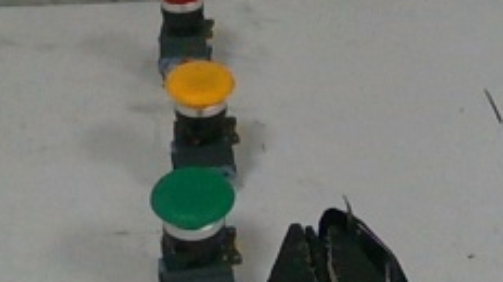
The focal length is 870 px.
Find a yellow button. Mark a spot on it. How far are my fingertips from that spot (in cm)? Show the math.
Where the fingertips would meet: pixel (279, 241), depth ≈ 10.0 cm
Yellow button: pixel (198, 85), depth ≈ 47.4 cm
Forward = object depth - fingertip depth = 47.4 - 10.0 = 37.4 cm
Right of the fingertips ≈ -1.5 cm
Down from the fingertips ≈ -0.2 cm
Total distance = √(forward² + right² + down²) = √(37.4² + (-1.5)² + (-0.2)²) = 37.4 cm
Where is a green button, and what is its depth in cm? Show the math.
Pixel: (194, 198)
Opposite edges: (150, 198), (233, 198)
Span in the image = 233 - 150 = 83 px
Real span ≈ 3.8 cm
Depth = focal length · real span / span in the image = 870 · 3.8 / 83 = 39.8 cm
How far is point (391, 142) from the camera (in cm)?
54.5
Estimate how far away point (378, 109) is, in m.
0.574
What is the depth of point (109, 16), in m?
0.693
